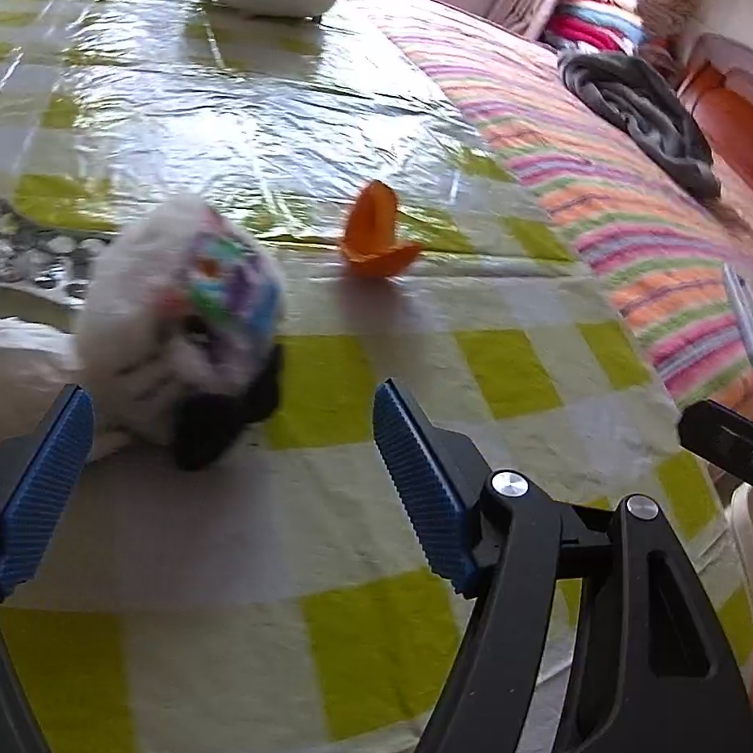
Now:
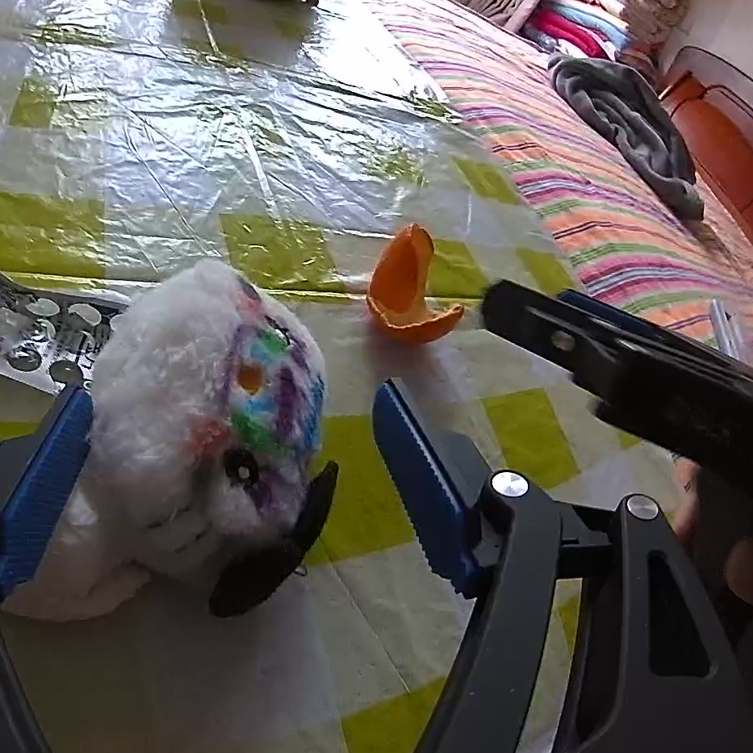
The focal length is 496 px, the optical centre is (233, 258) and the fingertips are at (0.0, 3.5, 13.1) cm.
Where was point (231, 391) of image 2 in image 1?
[190, 274]
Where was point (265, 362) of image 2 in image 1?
[220, 259]
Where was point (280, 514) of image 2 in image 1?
[231, 373]
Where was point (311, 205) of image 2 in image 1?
[297, 180]
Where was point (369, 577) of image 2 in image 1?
[330, 466]
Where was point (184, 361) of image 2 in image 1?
[152, 251]
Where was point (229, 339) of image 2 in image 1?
[191, 239]
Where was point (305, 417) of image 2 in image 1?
[257, 303]
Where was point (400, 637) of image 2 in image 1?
[361, 525]
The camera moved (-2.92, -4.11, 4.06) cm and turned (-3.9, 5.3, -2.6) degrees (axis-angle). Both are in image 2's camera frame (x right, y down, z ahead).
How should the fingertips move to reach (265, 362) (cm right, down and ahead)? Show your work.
Same point in image 1: (220, 259)
Lens distortion: small
Without the rotation = (220, 259) rotated by (3.9, -5.3, 2.6) degrees = (174, 223)
Shift in y = 223 − 362 = -139 px
Pixels from centre = 223 − 258 = -35 px
Depth = (focal length × move down − pixels from centre × move ahead) / shift = (496 × (-4.11) − (-35) × 4.06) / (-139) = (-2038.56 − (-142.1)) / (-139) = -1896.46 / (-139) = 13.6 cm
Right of the camera = (x − centre x) × depth / focal length = (265 − 233) × 13.6 / 496 = 0.9 cm
Down from the camera = (y − centre y) × depth / focal length = (362 − 258) × 13.6 / 496 = 2.9 cm
From the fingertips = (right, down, depth) − fingertips = (0.9, 2.9, 13.6) − (0.0, 3.5, 13.1) = (0.9, -0.6, 0.5) cm
Between the fingers? maybe
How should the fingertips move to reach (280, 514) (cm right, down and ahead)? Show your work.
Same point in image 1: (231, 373)
Lens distortion: too large to triangulate
Estimated depth ≈ 11.2 cm
Right of the camera ≈ 1.2 cm
Down from the camera ≈ 6.4 cm
From the fingertips = (right, down, depth) − fingertips = (1.2, 6.4, 11.2) − (0.0, 3.5, 13.1) = (1.2, 2.9, -1.9) cm
Between the fingers? no
